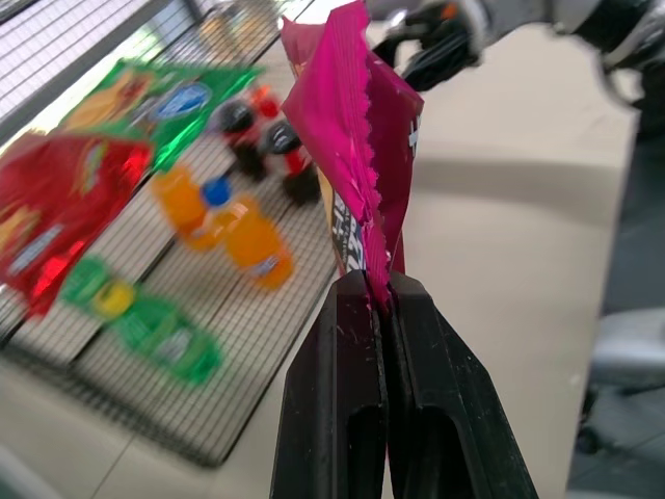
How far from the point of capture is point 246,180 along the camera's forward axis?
60.8 centimetres

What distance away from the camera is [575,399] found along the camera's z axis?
0.340 meters

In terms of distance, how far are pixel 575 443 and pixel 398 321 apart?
0.339 meters

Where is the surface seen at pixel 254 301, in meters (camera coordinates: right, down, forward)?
(-0.092, 0.060, 0.486)

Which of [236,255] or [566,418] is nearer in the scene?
[566,418]

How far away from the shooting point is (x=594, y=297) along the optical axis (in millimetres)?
389

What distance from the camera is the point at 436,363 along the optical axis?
6.4cm

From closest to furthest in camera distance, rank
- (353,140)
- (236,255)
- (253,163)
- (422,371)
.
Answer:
(422,371)
(353,140)
(236,255)
(253,163)

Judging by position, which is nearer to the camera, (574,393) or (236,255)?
(574,393)

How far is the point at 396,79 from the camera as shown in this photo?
10.6 cm

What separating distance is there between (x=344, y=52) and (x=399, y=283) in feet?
0.179

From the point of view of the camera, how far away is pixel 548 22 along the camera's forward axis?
360mm

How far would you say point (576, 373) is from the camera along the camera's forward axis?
0.352 m

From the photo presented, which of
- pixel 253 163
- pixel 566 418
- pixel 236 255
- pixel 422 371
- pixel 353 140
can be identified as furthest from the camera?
pixel 253 163

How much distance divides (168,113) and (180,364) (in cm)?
23.4

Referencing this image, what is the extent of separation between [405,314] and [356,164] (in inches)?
1.49

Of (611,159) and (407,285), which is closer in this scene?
(407,285)

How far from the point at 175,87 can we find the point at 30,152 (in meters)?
0.135

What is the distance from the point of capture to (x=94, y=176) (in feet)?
1.027

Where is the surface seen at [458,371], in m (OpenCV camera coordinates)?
(0.020, 0.019, 0.066)

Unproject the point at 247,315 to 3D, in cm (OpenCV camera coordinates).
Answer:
(-9.7, 7.5, 47.7)

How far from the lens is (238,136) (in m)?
0.540

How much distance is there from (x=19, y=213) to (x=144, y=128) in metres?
0.117
